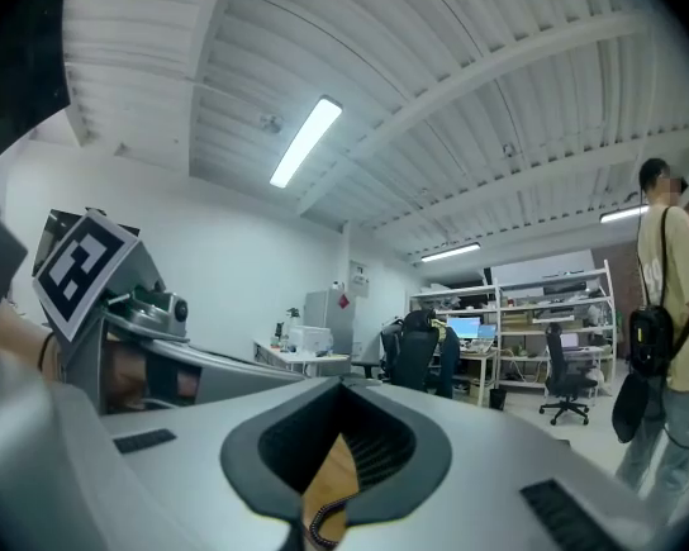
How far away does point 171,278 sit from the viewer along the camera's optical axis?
1.780 meters

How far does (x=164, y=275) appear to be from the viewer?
1729mm

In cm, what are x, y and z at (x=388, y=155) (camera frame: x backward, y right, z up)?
(-196.9, 50.1, 138.2)

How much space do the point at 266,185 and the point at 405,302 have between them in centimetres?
356.6

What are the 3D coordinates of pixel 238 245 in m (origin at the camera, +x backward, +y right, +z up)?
(-2.352, -1.416, 0.416)

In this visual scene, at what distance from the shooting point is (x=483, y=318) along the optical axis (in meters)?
3.758

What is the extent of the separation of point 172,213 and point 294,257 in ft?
5.848

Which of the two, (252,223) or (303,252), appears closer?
(252,223)

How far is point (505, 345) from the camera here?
113.21 inches

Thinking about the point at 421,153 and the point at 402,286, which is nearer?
the point at 421,153

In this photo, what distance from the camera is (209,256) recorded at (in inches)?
82.67

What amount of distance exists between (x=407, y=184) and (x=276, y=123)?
1.772 metres

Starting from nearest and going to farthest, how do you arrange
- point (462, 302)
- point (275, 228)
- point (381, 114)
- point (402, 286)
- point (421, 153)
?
point (381, 114)
point (421, 153)
point (275, 228)
point (402, 286)
point (462, 302)

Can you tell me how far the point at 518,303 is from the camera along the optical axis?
2.665 metres

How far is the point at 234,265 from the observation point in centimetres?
228.0

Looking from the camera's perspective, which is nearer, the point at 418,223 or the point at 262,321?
the point at 262,321

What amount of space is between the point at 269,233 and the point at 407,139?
2140mm

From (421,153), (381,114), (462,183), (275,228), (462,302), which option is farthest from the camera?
(462,302)

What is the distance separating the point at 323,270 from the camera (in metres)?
3.105

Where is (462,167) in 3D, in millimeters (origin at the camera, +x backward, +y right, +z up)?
(-1934, 1429, 1310)

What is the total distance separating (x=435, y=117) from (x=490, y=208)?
186.8 centimetres

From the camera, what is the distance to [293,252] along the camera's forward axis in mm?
2828

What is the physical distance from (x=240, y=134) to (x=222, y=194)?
911mm
